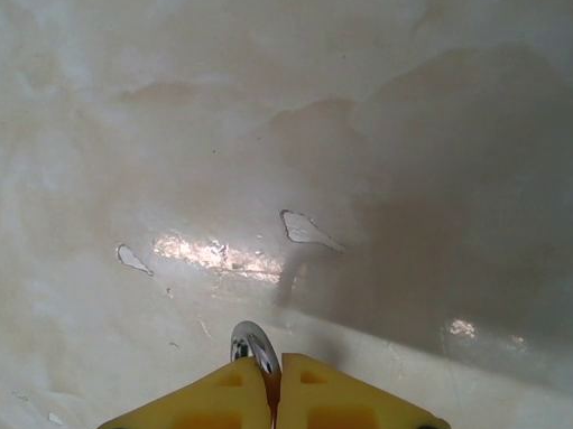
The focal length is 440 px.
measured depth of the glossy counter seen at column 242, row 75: 9.7 cm.
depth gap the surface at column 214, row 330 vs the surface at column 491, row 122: 3.5 cm.
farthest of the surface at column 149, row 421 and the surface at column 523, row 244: The surface at column 523, row 244.
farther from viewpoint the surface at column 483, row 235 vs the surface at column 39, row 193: The surface at column 39, row 193.
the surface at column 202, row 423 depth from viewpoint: 7.1 cm.
